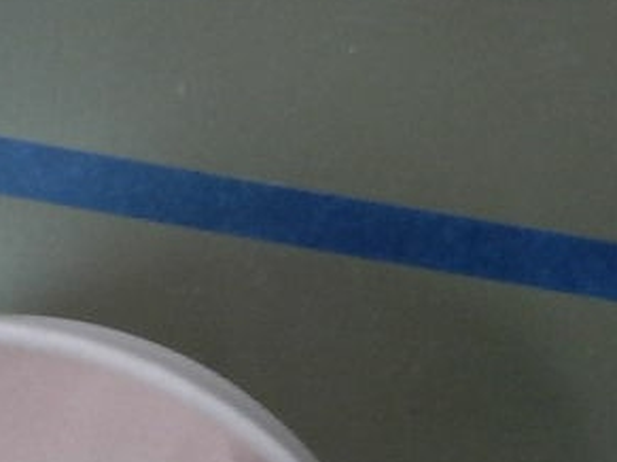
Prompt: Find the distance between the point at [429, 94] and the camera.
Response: Looks like 0.17 metres.

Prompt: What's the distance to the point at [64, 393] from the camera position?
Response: The depth is 0.17 metres.

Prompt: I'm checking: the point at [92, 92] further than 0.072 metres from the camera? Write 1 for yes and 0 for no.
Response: 1

